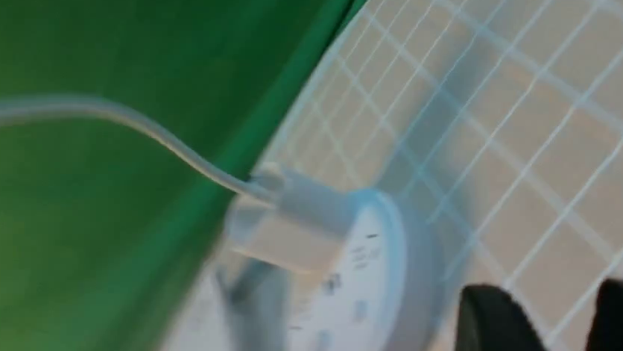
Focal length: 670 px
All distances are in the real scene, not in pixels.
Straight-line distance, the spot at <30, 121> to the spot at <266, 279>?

26.7 centimetres

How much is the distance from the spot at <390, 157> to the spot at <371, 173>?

2.1 centimetres

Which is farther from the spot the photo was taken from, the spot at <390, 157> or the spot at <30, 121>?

The spot at <30, 121>

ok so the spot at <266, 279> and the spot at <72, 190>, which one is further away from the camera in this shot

The spot at <72, 190>

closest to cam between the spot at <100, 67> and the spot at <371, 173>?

The spot at <371, 173>

